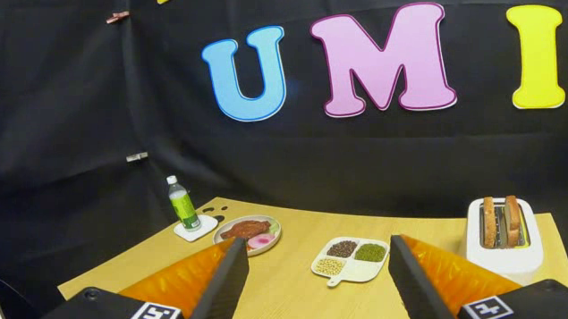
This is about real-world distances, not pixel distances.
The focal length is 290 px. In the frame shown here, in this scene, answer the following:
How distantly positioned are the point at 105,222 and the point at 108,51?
888 millimetres

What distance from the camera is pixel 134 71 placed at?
1188 mm

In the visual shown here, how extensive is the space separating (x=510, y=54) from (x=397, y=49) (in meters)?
0.292

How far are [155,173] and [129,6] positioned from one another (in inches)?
37.13

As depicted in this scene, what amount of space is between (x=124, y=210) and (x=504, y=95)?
1.490 meters

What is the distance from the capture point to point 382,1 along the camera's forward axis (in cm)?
59.8

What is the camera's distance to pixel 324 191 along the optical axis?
3.061ft

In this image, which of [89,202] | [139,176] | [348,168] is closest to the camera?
[348,168]

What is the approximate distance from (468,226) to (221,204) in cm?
91.5

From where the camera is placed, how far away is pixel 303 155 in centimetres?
91.5

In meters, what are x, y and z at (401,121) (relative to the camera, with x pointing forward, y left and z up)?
(0.712, -0.303, 0.111)

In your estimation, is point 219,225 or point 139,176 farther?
point 139,176

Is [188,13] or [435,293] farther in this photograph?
[188,13]

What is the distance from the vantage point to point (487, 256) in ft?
1.034

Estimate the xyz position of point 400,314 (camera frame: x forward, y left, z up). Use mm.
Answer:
(413, -187, -319)

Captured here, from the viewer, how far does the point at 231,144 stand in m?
1.058

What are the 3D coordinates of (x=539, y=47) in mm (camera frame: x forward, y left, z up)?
(447, -605, 289)

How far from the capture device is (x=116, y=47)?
1.148 metres

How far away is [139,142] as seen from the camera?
1.273 m

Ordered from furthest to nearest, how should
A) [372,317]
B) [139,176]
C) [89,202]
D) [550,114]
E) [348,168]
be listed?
1. [139,176]
2. [89,202]
3. [348,168]
4. [550,114]
5. [372,317]

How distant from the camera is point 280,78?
32.88 inches

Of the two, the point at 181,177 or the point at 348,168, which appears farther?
the point at 181,177

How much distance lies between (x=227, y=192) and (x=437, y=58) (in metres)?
0.950
